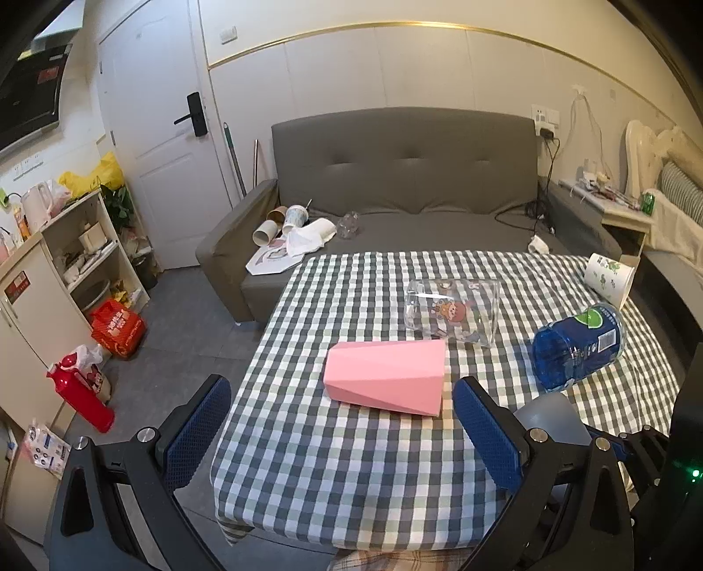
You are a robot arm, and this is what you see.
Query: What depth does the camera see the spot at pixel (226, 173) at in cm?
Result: The spot at pixel (226, 173) sits about 121.9 cm away.
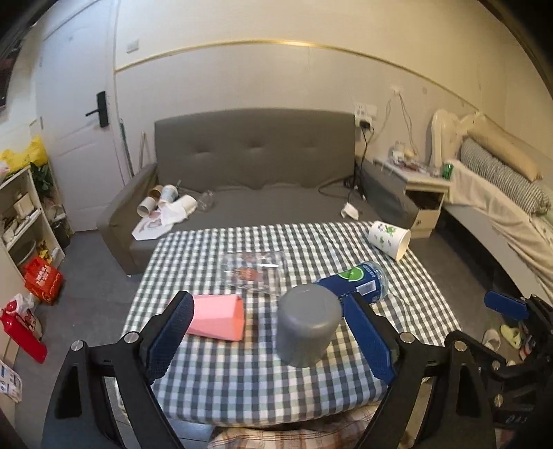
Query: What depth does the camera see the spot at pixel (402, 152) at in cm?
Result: The spot at pixel (402, 152) sits about 113.0 cm away.
